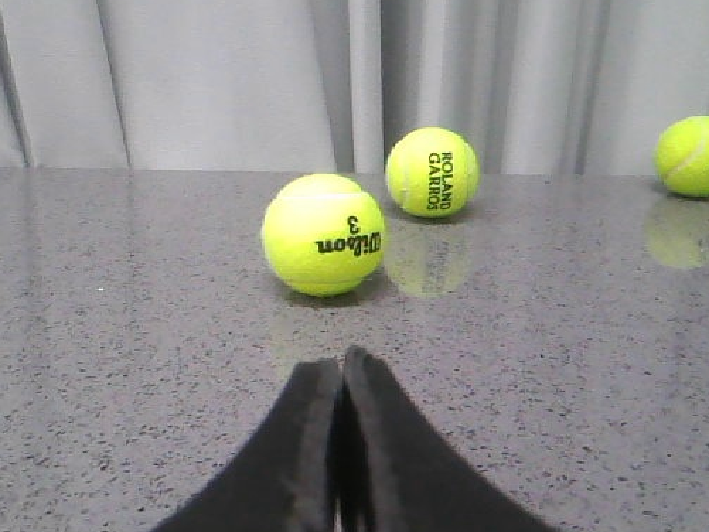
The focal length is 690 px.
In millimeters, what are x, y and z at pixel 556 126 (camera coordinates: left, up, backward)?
(-183, 127, -632)

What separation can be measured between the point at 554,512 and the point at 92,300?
26.8 centimetres

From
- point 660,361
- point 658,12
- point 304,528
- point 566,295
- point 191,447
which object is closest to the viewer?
point 304,528

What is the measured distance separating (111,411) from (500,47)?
477 millimetres

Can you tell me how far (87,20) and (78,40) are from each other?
1.9cm

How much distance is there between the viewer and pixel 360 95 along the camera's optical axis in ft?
2.047

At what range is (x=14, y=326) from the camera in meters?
0.358

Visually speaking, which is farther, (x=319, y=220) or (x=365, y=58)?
(x=365, y=58)

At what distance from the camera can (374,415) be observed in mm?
97

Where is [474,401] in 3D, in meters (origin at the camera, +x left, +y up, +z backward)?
(-0.051, -0.057, -0.296)

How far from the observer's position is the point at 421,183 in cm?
49.2

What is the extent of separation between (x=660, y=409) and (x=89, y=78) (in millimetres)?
536

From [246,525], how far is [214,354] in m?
0.268

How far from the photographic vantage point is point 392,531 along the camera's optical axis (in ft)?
0.229

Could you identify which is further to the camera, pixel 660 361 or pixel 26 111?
pixel 26 111

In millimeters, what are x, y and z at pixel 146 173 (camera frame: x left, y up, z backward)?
(195, 87, -647)

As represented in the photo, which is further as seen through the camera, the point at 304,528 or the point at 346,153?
the point at 346,153

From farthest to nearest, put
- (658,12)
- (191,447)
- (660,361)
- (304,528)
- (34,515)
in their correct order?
1. (658,12)
2. (660,361)
3. (191,447)
4. (34,515)
5. (304,528)

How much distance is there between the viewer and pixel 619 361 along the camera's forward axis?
0.328m

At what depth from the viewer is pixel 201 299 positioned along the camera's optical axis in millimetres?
388

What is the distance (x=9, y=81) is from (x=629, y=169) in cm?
57.8

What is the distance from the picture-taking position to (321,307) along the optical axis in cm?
37.9

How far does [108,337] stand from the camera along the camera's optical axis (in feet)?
1.139
